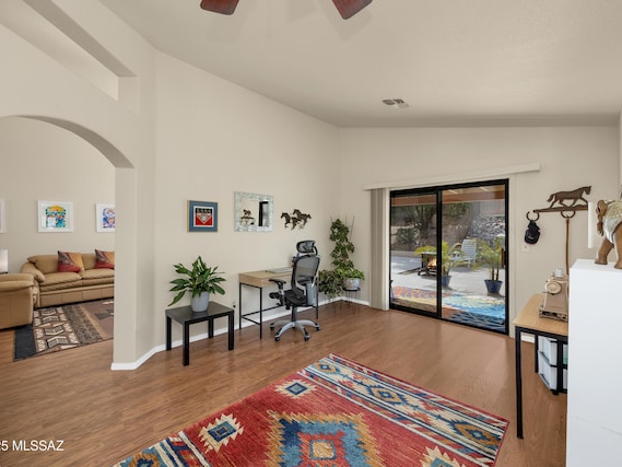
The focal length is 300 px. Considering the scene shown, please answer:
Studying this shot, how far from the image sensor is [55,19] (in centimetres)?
233

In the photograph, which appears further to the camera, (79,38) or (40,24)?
(40,24)

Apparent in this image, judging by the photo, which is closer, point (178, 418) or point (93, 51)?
point (178, 418)

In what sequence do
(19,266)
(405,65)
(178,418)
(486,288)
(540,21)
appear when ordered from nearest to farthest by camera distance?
(540,21)
(178,418)
(405,65)
(486,288)
(19,266)

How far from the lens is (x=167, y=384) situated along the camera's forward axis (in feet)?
8.88

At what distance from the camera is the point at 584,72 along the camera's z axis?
2.25 metres

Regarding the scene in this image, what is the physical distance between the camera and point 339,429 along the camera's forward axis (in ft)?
6.85

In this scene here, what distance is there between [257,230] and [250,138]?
51.3 inches

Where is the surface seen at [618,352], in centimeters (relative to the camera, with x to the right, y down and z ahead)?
(113, 44, 108)

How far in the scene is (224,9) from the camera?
169 centimetres

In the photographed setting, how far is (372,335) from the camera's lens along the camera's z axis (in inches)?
155

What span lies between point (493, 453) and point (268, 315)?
10.6 feet

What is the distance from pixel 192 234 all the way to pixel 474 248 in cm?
382

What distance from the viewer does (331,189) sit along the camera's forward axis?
5594 millimetres

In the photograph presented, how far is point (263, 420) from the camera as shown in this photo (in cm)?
217

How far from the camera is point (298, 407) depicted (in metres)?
2.34

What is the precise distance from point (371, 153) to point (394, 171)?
57cm

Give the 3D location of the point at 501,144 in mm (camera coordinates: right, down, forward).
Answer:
(2492, -1158, 3910)

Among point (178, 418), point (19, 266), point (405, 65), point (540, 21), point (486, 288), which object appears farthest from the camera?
point (19, 266)

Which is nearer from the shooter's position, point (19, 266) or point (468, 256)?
point (468, 256)

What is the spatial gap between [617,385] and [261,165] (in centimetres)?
414

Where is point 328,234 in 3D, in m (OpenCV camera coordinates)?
(0.32, 0.02, 5.55)

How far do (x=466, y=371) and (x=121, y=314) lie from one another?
3.42 meters
